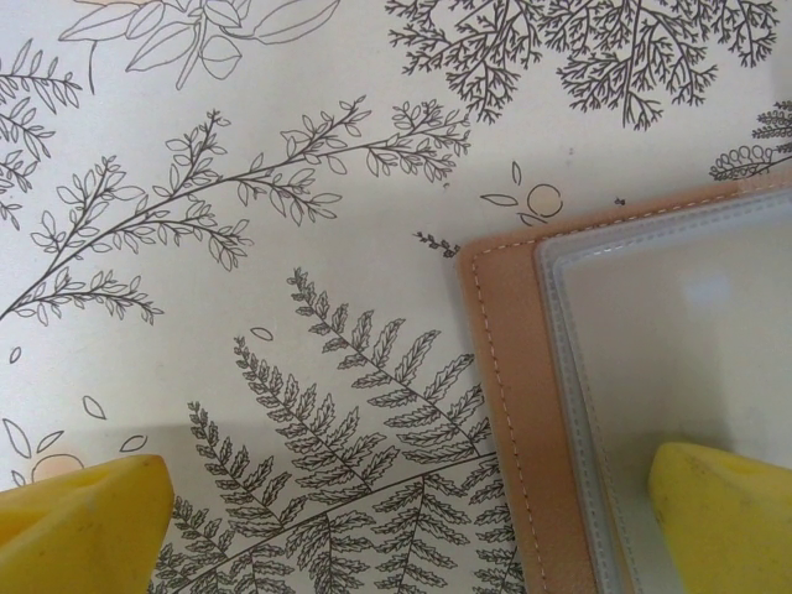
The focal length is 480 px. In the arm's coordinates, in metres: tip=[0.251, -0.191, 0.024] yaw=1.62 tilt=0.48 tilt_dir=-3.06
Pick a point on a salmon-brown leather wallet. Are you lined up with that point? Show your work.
Salmon-brown leather wallet: pixel (499, 272)
Spot straight below the gripper: (410, 456)
Error right in the picture ≈ 0.019 m
Error up in the picture ≈ 0.039 m
Picture right, in the arm's axes = (cos(yaw), sin(yaw)) = (cos(1.62), sin(1.62)) = (-0.049, 0.999)
Picture up, in the arm's axes = (-sin(yaw), cos(yaw)) = (-0.999, -0.049)
Move = error right × picture right + error up × picture up = 0.019 × (-0.049, 0.999) + 0.039 × (-0.999, -0.049) = (-0.040, 0.017) m
Target = tip + move = (0.251, -0.191) + (-0.040, 0.017) = (0.211, -0.174) m
Distance to move = √((-0.040)² + 0.017²) = 0.043 m
Lined up (within 0.02 m)? 0.043 ≥ 0.02, so no
